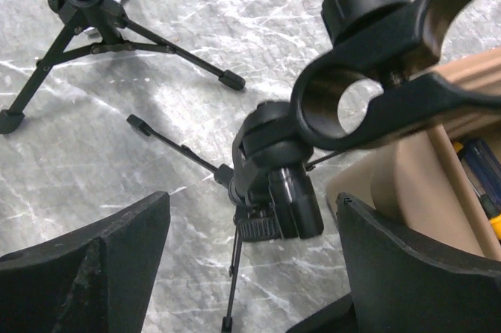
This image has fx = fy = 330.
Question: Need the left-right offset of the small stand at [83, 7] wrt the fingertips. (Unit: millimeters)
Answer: Left: 116 millimeters.

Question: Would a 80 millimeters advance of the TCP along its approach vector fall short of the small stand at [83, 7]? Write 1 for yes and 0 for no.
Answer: 1

